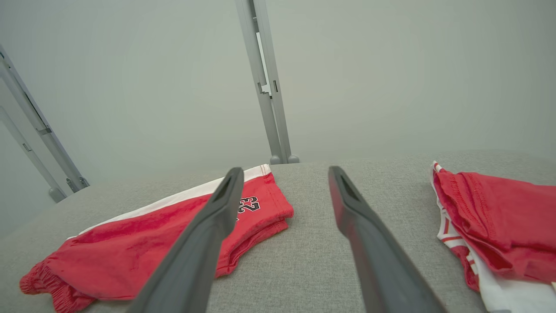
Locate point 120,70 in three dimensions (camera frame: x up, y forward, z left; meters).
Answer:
(0.307, 0.761, 0.568)

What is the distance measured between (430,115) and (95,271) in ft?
2.651

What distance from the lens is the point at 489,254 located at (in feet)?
0.580

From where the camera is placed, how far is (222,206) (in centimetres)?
8.3

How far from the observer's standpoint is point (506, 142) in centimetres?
61.8

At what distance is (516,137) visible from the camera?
606 millimetres

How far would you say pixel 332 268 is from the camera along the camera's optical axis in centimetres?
22.2

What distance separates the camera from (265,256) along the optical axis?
0.250 metres

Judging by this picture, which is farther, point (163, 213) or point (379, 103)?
point (379, 103)

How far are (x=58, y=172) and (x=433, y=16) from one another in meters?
1.554

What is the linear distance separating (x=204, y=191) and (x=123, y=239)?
13.6cm

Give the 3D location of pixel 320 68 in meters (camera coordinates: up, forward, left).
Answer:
(0.254, 0.631, -0.128)

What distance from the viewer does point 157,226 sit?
0.303 m

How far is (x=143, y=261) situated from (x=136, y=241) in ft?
0.085

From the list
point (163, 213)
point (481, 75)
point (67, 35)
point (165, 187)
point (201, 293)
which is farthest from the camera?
point (67, 35)

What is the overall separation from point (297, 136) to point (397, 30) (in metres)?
0.406

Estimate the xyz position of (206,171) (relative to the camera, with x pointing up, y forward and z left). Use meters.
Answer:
(-0.039, 0.501, 0.165)

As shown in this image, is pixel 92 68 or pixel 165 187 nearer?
pixel 165 187

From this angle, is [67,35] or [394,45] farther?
[67,35]

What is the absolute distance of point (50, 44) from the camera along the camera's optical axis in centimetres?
76.5

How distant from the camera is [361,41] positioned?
0.580 metres

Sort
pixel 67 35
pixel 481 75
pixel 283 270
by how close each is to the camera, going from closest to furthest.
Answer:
pixel 283 270
pixel 481 75
pixel 67 35

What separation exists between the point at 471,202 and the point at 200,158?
0.831 m
